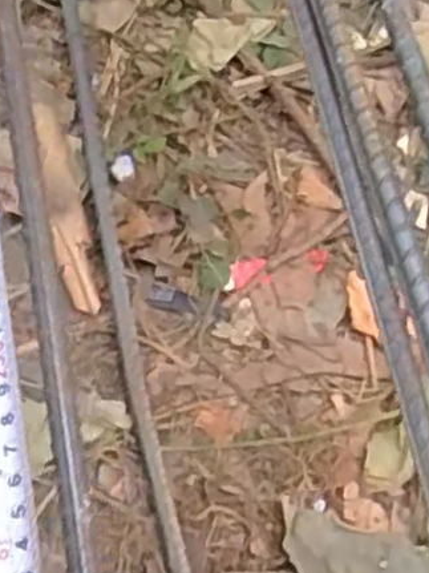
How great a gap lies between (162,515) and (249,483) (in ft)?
0.152

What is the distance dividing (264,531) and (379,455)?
0.073 meters

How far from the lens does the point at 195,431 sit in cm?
49.5

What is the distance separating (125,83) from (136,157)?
2.20 inches

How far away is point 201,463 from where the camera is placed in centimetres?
48.9

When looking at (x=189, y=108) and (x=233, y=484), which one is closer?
(x=233, y=484)

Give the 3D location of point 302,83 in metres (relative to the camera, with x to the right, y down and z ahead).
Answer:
(0.054, -0.125, 0.552)

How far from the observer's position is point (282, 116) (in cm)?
55.0

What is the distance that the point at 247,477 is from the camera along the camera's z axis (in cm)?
48.4

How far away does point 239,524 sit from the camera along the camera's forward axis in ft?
1.550

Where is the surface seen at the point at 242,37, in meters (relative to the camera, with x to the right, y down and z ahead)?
(0.017, -0.156, 0.563)

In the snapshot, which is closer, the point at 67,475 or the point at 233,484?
the point at 67,475

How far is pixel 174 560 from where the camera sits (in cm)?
46.9

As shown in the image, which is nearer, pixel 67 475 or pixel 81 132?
pixel 67 475

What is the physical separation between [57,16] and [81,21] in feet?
0.052

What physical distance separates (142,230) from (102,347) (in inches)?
2.71

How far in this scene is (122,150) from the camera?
1.794 feet

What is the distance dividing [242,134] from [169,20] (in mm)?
91

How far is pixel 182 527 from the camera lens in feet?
1.560

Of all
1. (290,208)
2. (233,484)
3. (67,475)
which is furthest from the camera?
(290,208)

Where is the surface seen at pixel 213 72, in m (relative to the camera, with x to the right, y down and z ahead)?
(-0.001, -0.131, 0.551)

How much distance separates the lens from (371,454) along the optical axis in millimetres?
491

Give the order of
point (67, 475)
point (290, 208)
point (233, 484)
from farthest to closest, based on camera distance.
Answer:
point (290, 208)
point (233, 484)
point (67, 475)
